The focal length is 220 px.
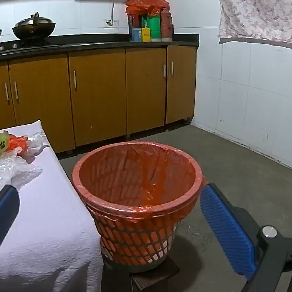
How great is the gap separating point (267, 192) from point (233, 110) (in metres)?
0.761

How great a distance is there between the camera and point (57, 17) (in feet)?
4.895

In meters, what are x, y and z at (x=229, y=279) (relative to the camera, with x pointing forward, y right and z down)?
(0.666, 0.329, 0.501)

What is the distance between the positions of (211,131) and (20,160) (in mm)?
1743

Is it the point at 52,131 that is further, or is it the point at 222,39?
the point at 222,39

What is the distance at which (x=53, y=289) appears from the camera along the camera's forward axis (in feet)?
0.864

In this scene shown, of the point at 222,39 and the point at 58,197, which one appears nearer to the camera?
the point at 58,197

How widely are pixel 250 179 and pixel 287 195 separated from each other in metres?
0.277

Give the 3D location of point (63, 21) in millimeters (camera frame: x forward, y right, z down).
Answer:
(1540, -671, -1054)

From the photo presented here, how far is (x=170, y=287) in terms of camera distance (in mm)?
659

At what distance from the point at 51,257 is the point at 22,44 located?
4.846 ft

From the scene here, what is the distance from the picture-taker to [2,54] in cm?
94.5

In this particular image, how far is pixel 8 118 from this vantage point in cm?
111.2

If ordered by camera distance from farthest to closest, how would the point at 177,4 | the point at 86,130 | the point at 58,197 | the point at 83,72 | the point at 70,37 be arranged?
1. the point at 177,4
2. the point at 70,37
3. the point at 86,130
4. the point at 83,72
5. the point at 58,197

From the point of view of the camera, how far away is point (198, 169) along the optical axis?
471 mm

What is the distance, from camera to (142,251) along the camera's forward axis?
0.434 meters

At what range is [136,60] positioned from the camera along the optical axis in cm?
147.8
